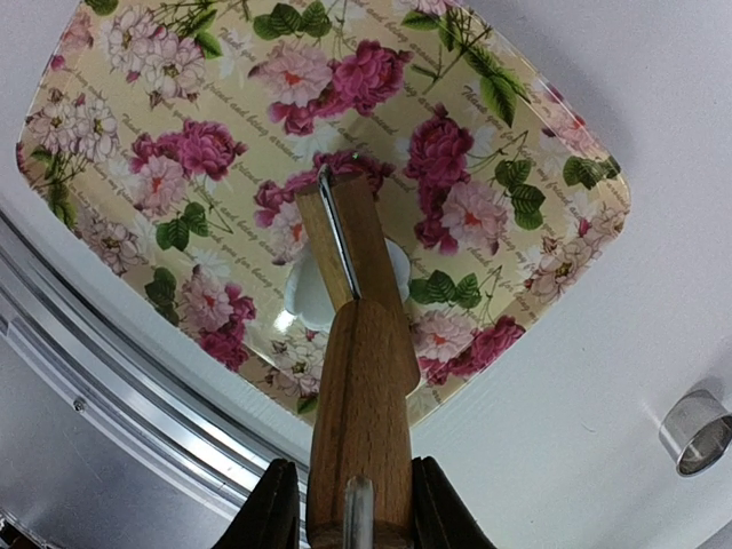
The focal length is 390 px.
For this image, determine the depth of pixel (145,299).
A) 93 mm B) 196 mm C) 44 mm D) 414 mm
B) 196 mm
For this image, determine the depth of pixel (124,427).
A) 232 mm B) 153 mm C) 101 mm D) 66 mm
A) 232 mm
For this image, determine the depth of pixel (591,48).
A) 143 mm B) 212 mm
A) 143 mm
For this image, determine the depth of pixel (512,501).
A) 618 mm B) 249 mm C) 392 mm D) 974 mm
B) 249 mm
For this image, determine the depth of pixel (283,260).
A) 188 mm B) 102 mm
A) 188 mm
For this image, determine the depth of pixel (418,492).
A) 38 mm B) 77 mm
B) 77 mm
